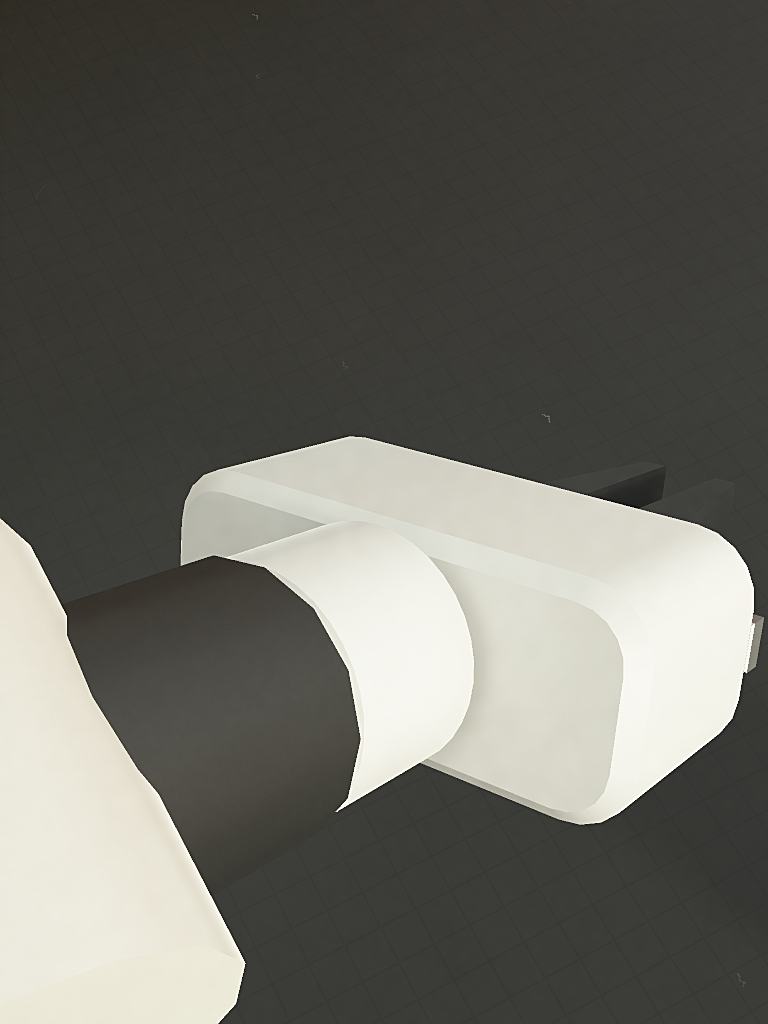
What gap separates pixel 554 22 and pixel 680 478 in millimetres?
266

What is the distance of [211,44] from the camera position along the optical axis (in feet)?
2.213

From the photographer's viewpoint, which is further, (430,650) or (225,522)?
(225,522)

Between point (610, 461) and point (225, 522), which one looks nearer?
point (225, 522)

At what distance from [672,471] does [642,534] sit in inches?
10.44

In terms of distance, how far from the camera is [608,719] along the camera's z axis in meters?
0.252

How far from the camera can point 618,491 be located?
14.77 inches

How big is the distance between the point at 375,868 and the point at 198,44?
41.2 centimetres

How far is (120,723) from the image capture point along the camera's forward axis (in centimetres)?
19.7

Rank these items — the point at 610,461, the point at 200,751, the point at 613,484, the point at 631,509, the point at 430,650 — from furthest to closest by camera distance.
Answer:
the point at 610,461 > the point at 613,484 > the point at 631,509 > the point at 430,650 > the point at 200,751

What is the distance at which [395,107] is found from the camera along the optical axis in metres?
0.648

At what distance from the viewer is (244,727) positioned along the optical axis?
0.696 feet

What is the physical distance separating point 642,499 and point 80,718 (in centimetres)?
23.4

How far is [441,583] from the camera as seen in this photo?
262mm

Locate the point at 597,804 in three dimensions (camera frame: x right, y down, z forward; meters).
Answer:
(0.039, 0.053, 0.257)

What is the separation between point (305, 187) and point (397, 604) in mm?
406

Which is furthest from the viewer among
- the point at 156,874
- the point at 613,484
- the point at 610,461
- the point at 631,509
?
the point at 610,461

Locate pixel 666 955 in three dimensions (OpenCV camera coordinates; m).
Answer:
(0.088, 0.138, 0.440)

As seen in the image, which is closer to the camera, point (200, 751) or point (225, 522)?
point (200, 751)

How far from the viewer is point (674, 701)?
261mm

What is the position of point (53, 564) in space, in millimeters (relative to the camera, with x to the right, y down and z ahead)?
(-122, 19, 521)

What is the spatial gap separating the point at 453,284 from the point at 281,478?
0.310 meters

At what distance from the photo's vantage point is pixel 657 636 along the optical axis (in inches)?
9.87
